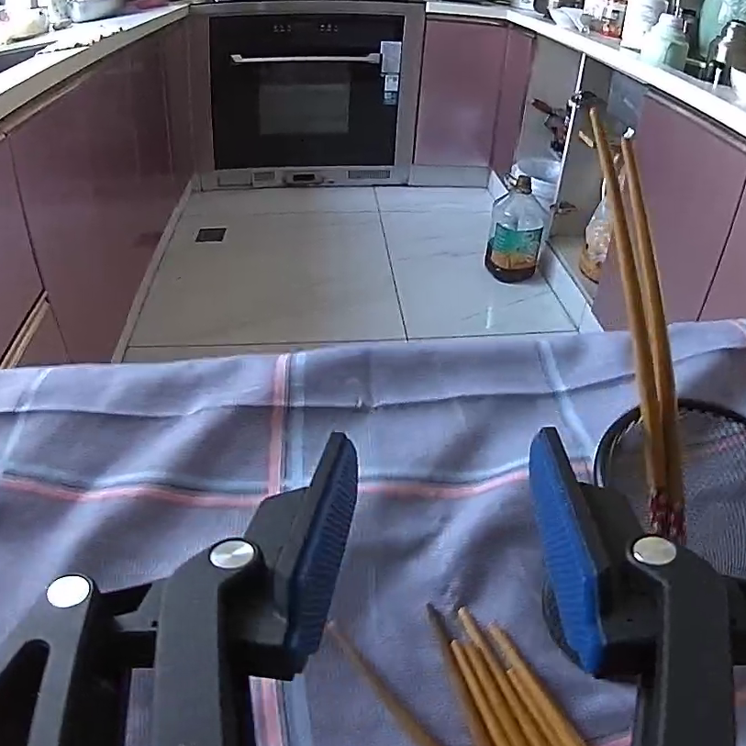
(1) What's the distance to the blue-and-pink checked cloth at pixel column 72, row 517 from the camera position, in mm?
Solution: 222 mm
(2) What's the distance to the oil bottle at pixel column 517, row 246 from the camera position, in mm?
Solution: 1776 mm
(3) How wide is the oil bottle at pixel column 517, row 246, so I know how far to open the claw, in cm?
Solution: 17.7 cm
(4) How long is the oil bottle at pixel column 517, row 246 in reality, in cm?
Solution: 34.6 cm
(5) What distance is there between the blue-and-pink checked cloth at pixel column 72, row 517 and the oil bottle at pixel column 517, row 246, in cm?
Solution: 163.5 cm
